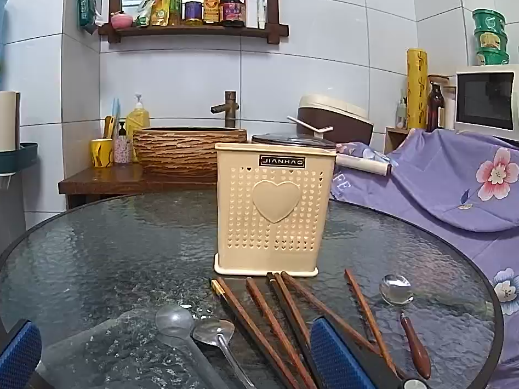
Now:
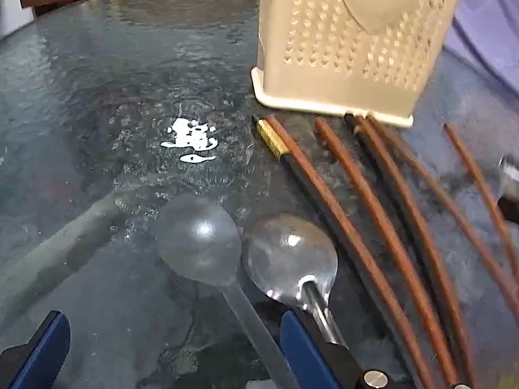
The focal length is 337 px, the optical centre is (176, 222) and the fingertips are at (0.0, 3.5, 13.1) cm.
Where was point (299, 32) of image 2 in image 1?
[234, 229]
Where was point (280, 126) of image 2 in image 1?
[223, 282]
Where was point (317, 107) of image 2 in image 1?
[250, 272]
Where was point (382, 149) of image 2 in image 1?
[285, 289]
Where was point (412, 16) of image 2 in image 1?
[300, 207]
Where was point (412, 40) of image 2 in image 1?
[303, 222]
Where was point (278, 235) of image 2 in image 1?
[213, 328]
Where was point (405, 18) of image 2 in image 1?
[295, 210]
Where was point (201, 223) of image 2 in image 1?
[172, 314]
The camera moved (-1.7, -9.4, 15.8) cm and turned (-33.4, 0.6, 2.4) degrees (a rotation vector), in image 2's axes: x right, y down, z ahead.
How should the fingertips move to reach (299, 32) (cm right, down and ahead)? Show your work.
In image 1: (234, 229)
Lens distortion: too large to triangulate
Estimated depth: about 17.5 cm
Right of the camera: about 7.7 cm
Down from the camera: about -11.8 cm
Offset = (right, down, depth) - fingertips = (7.7, -11.8, 17.5) - (0.0, 3.5, 13.1) = (7.7, -15.3, 4.4) cm
Between the fingers? no
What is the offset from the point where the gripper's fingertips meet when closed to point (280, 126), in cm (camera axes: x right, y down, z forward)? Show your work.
In image 1: (223, 282)
Lens distortion: too large to triangulate
Estimated depth: about 19.6 cm
Right of the camera: about 6.5 cm
Down from the camera: about -5.9 cm
Offset = (right, down, depth) - fingertips = (6.5, -5.9, 19.6) - (0.0, 3.5, 13.1) = (6.5, -9.4, 6.5) cm
Between the fingers? no
